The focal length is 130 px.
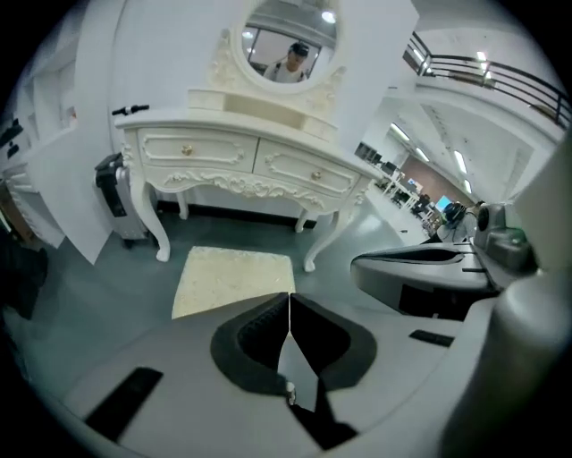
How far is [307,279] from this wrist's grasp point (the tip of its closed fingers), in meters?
0.884

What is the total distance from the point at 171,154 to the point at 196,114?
0.470ft

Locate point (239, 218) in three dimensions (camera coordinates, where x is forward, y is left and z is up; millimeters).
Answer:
(1087, 405, 73)

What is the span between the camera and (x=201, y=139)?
12.02 inches

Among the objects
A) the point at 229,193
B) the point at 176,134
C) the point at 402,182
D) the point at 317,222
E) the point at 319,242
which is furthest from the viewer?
the point at 402,182

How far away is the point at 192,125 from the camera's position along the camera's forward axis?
0.865 feet

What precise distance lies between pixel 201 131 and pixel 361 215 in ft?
7.293

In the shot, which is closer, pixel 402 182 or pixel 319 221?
pixel 319 221

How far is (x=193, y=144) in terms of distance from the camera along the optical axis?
0.306 metres

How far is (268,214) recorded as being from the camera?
1121mm

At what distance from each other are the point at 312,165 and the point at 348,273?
0.990 m

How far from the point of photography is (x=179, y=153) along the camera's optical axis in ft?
1.001

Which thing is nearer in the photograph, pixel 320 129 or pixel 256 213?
pixel 320 129

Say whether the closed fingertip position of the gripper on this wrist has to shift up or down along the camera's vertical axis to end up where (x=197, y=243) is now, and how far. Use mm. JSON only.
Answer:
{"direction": "down", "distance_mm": 57}

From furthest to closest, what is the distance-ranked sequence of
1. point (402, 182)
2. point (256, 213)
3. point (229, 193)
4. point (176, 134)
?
point (402, 182)
point (256, 213)
point (229, 193)
point (176, 134)

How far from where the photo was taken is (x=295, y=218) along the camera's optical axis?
120.2cm

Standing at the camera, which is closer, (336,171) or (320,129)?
(336,171)

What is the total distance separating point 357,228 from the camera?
5.430 ft

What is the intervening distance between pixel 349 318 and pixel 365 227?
1.984 meters

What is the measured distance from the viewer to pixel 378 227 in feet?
6.372

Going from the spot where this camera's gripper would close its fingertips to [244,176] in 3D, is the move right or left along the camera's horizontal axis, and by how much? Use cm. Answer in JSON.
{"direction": "left", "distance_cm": 15.7}

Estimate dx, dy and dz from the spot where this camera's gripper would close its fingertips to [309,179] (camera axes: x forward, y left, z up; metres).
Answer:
(0.346, -0.066, 0.222)

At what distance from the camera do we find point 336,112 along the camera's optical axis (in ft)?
1.958

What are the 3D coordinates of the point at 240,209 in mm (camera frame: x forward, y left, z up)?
(1040, 381, 142)

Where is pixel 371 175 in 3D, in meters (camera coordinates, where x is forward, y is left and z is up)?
(0.471, -0.329, 0.206)

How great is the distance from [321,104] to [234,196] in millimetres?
808

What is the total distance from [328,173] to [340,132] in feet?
1.634
